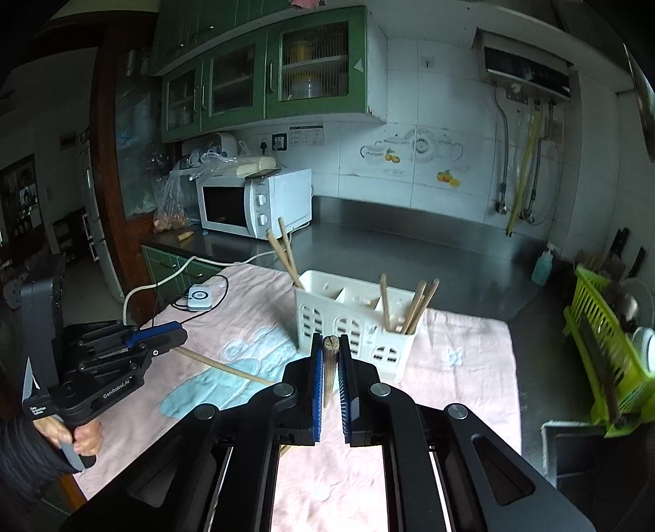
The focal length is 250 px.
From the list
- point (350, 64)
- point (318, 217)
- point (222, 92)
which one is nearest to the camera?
point (350, 64)

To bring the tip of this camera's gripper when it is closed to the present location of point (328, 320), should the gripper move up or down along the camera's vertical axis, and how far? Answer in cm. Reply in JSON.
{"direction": "down", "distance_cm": 2.7}

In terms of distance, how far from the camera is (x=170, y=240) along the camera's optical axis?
1007 mm

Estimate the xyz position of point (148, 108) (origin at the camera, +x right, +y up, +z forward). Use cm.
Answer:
(-100.7, 96.0, 90.3)

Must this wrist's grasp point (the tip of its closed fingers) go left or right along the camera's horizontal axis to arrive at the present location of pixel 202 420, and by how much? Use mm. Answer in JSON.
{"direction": "left", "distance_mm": 39}

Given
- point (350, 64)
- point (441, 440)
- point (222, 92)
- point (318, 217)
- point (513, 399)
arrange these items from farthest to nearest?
point (318, 217) > point (222, 92) > point (350, 64) > point (513, 399) > point (441, 440)

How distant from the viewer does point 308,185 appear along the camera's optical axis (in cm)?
104.6

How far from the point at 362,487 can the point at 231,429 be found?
0.287m

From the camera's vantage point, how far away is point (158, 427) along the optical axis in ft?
0.919

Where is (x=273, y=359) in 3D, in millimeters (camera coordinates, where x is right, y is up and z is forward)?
(-97, -147, 435)

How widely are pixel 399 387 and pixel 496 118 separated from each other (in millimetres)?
1013

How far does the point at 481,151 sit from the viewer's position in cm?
76.9

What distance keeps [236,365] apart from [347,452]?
0.246 meters

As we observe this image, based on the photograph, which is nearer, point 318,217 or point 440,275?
point 440,275

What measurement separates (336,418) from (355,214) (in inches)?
36.60

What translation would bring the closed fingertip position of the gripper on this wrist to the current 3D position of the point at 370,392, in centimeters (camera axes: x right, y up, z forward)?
(1.4, -0.3, -4.9)

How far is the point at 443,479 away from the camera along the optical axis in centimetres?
5.0

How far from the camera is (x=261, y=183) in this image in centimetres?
82.1

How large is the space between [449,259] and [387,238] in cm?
27.5

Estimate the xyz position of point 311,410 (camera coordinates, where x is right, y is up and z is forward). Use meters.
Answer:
(-0.005, -0.043, 0.074)

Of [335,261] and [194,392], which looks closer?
[194,392]

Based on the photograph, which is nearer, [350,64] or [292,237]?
[350,64]

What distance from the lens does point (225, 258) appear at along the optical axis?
834 mm

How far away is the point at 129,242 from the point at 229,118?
2.731 feet

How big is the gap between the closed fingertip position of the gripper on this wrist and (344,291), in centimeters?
28.4

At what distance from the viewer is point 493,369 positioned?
39.2 cm

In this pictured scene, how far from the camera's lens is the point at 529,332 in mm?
495
